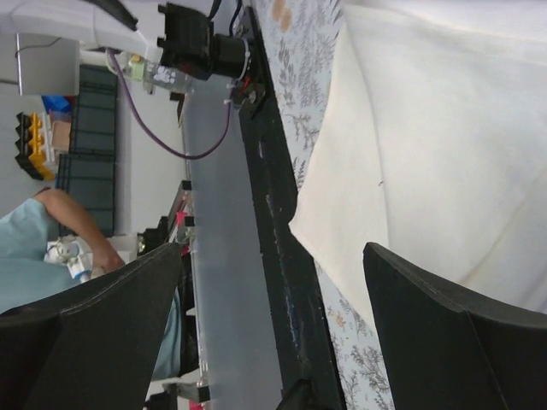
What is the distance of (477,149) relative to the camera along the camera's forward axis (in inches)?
8.05

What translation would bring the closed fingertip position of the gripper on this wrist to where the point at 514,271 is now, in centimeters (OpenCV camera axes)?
(13.3, 1.5, 3.2)

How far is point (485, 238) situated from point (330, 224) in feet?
0.514

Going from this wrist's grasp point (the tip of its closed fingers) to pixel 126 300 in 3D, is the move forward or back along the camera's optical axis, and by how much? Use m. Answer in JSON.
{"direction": "back", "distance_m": 0.053}

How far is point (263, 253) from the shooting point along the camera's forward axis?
1.615ft

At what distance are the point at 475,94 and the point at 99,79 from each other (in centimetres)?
287.8

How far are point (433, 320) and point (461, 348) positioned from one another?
0.48 inches

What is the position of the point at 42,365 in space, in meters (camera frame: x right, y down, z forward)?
(-0.043, 0.029, 0.062)

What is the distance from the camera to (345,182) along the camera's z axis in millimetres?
320

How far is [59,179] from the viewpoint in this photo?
2.193m

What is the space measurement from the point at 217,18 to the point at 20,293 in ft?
2.831

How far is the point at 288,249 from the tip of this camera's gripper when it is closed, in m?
0.282

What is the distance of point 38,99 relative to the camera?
2459 mm

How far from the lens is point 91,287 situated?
0.092 meters

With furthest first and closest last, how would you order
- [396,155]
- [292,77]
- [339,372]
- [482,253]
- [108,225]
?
1. [108,225]
2. [292,77]
3. [339,372]
4. [396,155]
5. [482,253]

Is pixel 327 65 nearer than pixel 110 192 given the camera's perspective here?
Yes

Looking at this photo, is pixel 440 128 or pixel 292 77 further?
pixel 292 77

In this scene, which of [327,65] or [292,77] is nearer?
[327,65]

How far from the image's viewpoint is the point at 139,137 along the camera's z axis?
252.6 cm

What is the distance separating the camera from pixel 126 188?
2.344m

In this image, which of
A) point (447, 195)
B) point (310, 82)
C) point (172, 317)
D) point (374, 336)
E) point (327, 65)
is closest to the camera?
point (447, 195)

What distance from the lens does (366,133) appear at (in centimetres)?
29.6

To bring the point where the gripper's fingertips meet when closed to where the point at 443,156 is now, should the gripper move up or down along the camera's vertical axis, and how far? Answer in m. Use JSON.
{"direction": "up", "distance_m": 0.054}

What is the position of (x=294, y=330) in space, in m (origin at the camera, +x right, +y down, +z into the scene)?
(0.025, 0.150, 0.411)

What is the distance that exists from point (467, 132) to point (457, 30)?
0.063 m

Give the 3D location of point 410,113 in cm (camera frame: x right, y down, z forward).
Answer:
(10.3, -7.2, 25.1)

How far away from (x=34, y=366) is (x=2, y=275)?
3.526ft
